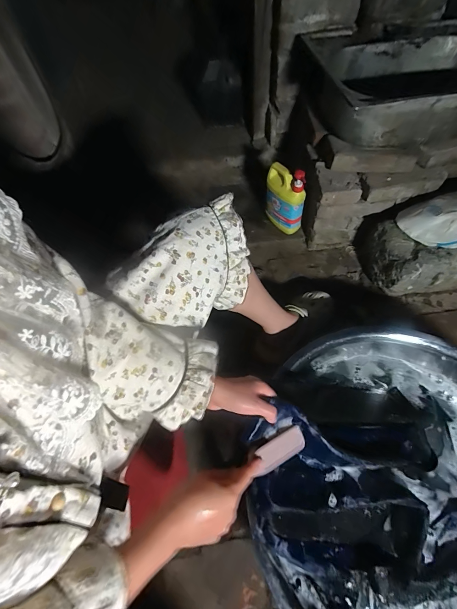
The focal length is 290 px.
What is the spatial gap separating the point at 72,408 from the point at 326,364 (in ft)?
1.94

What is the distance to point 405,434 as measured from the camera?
590 mm

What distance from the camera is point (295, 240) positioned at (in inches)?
40.72

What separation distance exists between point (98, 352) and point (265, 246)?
0.79m

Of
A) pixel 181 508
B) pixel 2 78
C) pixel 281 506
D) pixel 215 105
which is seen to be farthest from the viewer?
pixel 215 105

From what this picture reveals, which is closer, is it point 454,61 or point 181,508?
point 181,508

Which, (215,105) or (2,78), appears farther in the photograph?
(215,105)

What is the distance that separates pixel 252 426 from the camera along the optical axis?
47.1cm

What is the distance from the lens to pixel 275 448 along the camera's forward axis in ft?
1.62

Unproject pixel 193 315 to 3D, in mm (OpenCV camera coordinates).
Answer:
(-58, 18, 499)

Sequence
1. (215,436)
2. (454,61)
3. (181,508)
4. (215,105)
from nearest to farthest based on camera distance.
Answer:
(181,508), (215,436), (454,61), (215,105)

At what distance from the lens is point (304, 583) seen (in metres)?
0.51

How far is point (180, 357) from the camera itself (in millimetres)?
428

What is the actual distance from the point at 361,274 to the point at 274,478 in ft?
2.27

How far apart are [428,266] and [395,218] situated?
0.547 feet

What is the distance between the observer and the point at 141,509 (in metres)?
0.49

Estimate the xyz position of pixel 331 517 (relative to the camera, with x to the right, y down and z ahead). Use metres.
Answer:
(0.183, 0.375, 0.531)

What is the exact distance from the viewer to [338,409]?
595 millimetres

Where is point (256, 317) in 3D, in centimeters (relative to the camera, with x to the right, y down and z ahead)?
(6.7, 3.0, 69.6)

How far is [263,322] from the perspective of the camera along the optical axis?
2.330 ft

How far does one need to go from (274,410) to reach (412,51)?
1042 mm

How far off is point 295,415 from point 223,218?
0.36 m

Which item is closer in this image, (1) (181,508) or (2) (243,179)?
(1) (181,508)
